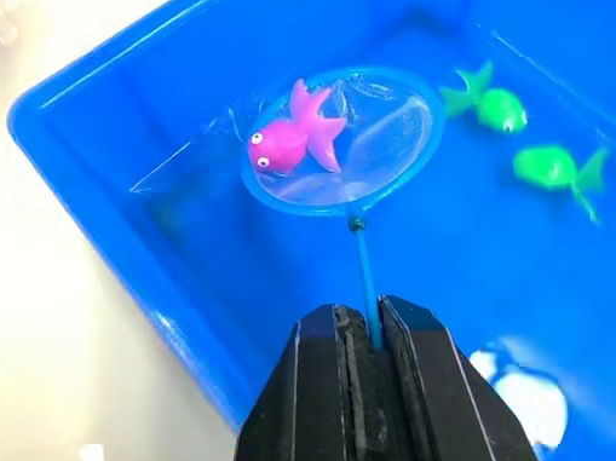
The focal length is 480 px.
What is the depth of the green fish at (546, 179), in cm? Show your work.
True span ≈ 3.7 cm
Opposite edges: (515, 176), (603, 186)
Span in the image = √((603 − 515)² + (186 − 176)²) = 89 px
Distance = focal length × true span ÷ span in the image = 480 × 3.7 ÷ 89 = 20.0 cm
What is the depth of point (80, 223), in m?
0.14
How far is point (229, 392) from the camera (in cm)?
11.5
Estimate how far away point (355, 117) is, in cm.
16.9
